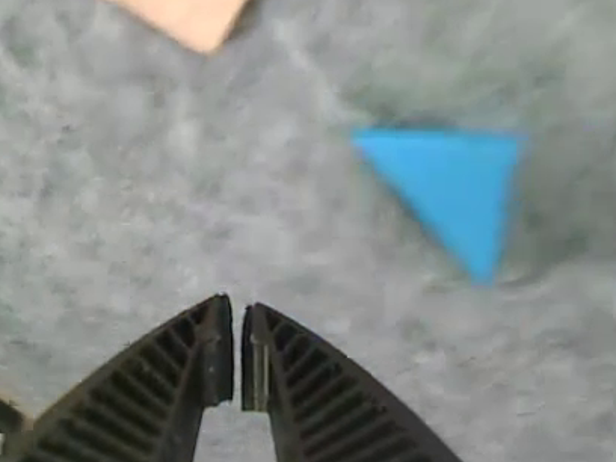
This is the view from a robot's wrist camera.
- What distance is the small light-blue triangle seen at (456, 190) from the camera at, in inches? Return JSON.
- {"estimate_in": 5.9}
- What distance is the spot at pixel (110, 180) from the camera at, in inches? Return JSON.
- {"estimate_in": 6.2}
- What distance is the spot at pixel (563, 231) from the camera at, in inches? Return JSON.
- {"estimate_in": 6.5}
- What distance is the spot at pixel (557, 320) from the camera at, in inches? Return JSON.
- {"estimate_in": 7.0}
